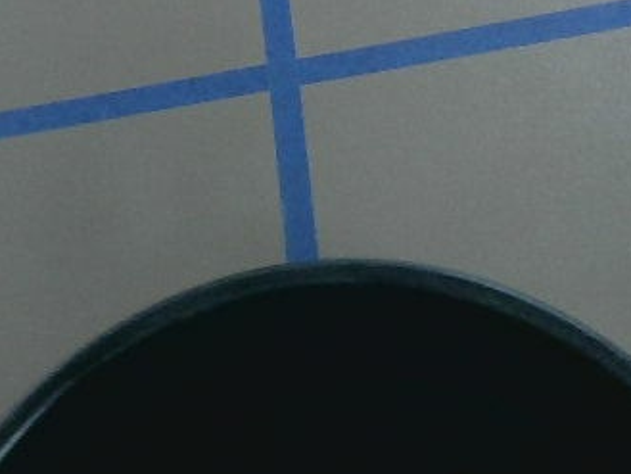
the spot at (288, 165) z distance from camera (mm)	285
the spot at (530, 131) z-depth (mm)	272
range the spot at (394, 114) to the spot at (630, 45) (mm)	79
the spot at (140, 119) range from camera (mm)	299
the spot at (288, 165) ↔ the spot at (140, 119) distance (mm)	54
